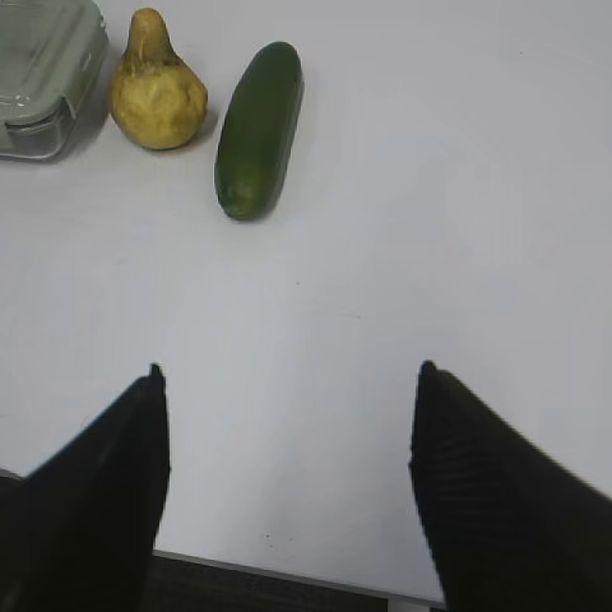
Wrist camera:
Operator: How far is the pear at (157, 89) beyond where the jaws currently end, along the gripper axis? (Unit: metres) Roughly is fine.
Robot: 0.33 metres more.
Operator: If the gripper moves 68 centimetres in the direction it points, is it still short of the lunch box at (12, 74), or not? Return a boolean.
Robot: false
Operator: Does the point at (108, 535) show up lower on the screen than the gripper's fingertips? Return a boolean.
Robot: True.
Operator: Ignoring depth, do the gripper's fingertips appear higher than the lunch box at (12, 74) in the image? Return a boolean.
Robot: False.
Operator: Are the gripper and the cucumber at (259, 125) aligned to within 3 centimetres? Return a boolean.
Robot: true
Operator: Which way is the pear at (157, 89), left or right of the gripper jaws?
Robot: Pretty sure it's left.
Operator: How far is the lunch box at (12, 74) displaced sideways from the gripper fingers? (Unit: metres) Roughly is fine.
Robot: 0.18 metres left to line up with the lunch box at (12, 74).
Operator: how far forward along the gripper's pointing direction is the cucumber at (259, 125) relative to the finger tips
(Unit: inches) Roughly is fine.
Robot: Around 13 inches forward.
